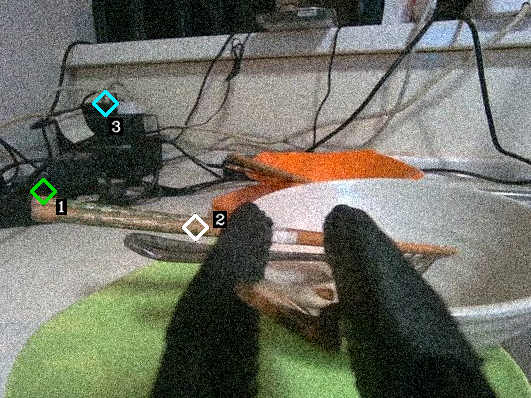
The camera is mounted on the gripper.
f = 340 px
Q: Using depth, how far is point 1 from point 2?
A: Roughly 33.6cm in a straight line.
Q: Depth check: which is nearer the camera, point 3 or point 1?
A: Should be point 1.
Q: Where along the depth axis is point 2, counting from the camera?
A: About 15.9cm.
